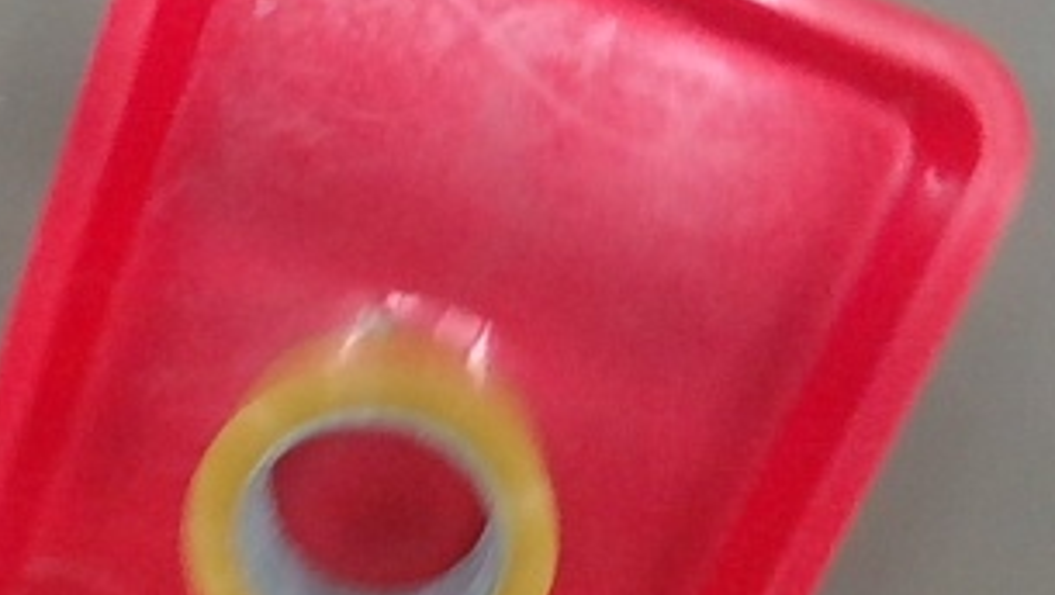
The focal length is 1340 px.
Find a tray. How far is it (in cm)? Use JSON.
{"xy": [530, 70], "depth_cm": 40.9}
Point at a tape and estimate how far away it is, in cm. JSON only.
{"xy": [368, 537], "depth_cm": 45.0}
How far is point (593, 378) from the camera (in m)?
0.433
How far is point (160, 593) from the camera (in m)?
0.464
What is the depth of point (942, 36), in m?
0.370
